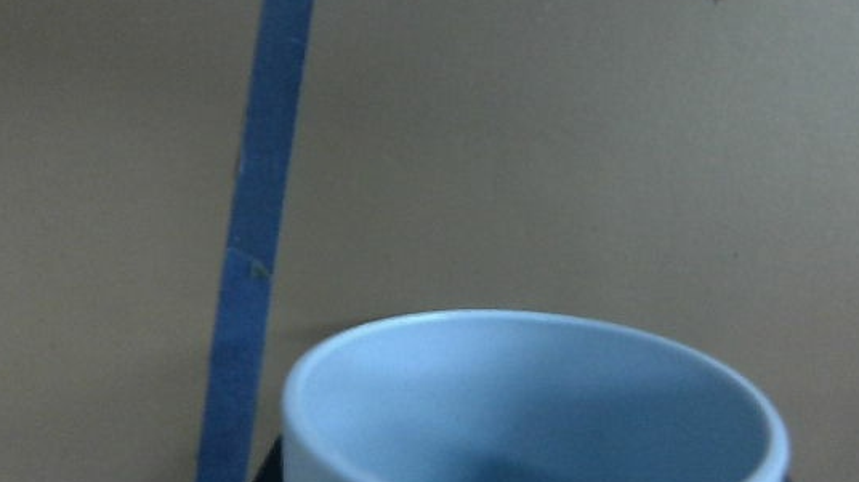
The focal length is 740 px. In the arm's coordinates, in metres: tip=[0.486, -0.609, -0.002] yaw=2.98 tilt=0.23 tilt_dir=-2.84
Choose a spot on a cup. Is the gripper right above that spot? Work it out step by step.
Cup: pixel (457, 439)
Spot straight below the gripper: (504, 454)
Offset right in the image ≈ -0.013 m
Offset up in the image ≈ 0.009 m
Image right, in the arm's axes = (cos(yaw), sin(yaw)) = (cos(2.98), sin(2.98)) = (-0.987, 0.161)
Image up, in the arm's axes = (-sin(yaw), cos(yaw)) = (-0.161, -0.987)
Move = offset right · image right + offset up · image up = -0.013 · (-0.987, 0.161) + 0.009 · (-0.161, -0.987) = (0.011, -0.011) m
Target = tip + move = (0.486, -0.609) + (0.011, -0.011) = (0.497, -0.620) m
Length of the move = √(0.011² + (-0.011)²) = 0.016 m
Lined up (within 0.02 m)? 0.016 < 0.02, so yes
